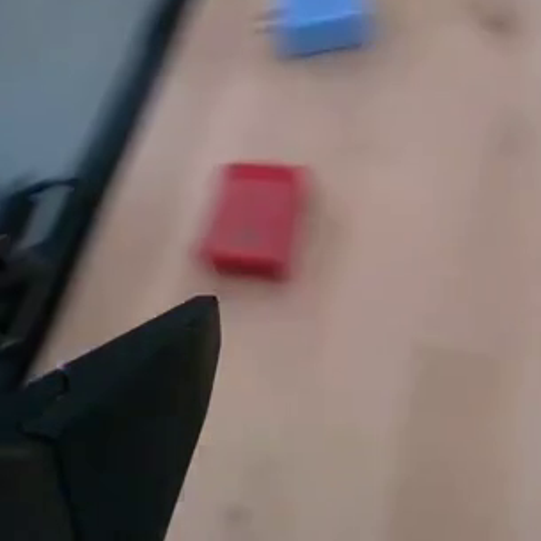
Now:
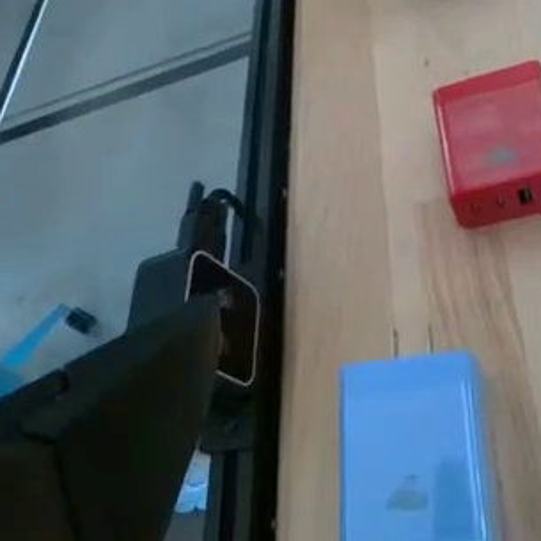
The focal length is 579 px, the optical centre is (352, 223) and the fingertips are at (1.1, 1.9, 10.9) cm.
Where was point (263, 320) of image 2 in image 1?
[52, 287]
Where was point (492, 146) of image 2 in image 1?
[243, 223]
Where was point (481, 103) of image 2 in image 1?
[253, 187]
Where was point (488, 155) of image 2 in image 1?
[238, 229]
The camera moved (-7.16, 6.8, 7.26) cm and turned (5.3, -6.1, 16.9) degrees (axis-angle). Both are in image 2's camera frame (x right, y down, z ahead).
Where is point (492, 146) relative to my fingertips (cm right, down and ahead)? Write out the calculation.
In image 1: (243, 223)
Lens distortion: small
Without the rotation = (243, 223) rotated by (-5.3, 6.1, -16.9) degrees = (317, 298)
Parallax in x = 317 - 492 = -175 px
Pixels from centre = 317 - 352 = -35 px
Depth = (focal length * move right - pixels from centre * move ahead) / parallax = (579 * (-7.16) - (-35) * 7.26) / (-175) = (-4145.64 - (-254.1)) / (-175) = -3891.54 / (-175) = 22.2 cm
Right of the camera = (x - centre x) * depth / focal length = (492 - 352) * 22.2 / 579 = 5.4 cm
Down from the camera = (y - centre y) * depth / focal length = (146 - 223) * 22.2 / 579 = -3.0 cm
Offset = (right, down, depth) - fingertips = (5.4, -3.0, 22.2) - (1.1, 1.9, 10.9) = (4.3, -4.9, 11.3) cm
Would closing now pinch that exact spot? no
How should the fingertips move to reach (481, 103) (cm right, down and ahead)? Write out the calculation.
In image 1: (253, 187)
Lens distortion: small
Without the rotation = (253, 187) rotated by (-5.3, 6.1, -16.9) degrees = (316, 261)
Parallax in x = 316 - 481 = -165 px
Pixels from centre = 316 - 352 = -36 px
Depth = (focal length * move right - pixels from centre * move ahead) / parallax = (579 * (-7.16) - (-36) * 7.26) / (-165) = (-4145.64 - (-261.36)) / (-165) = -3884.28 / (-165) = 23.5 cm
Right of the camera = (x - centre x) * depth / focal length = (481 - 352) * 23.5 / 579 = 5.2 cm
Down from the camera = (y - centre y) * depth / focal length = (103 - 223) * 23.5 / 579 = -4.9 cm
Offset = (right, down, depth) - fingertips = (5.2, -4.9, 23.5) - (1.1, 1.9, 10.9) = (4.1, -6.8, 12.6) cm
Would closing now pinch that exact spot? no
